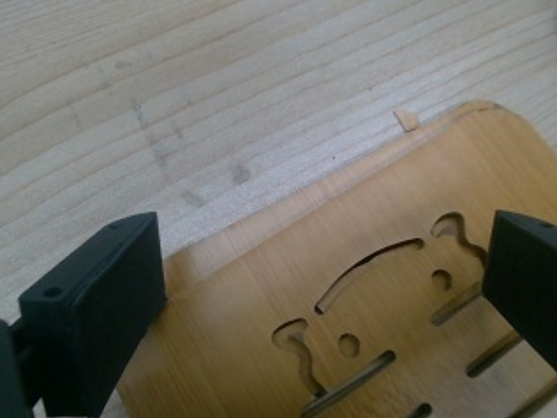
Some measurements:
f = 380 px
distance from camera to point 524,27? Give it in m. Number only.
0.140
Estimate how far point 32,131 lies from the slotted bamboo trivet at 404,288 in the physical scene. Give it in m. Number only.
0.124
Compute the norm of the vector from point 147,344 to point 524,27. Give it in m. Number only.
0.166
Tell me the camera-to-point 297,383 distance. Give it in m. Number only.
0.096
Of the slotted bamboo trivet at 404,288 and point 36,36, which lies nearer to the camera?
slotted bamboo trivet at 404,288
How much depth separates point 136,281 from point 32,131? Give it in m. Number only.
0.045
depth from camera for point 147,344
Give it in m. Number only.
0.093
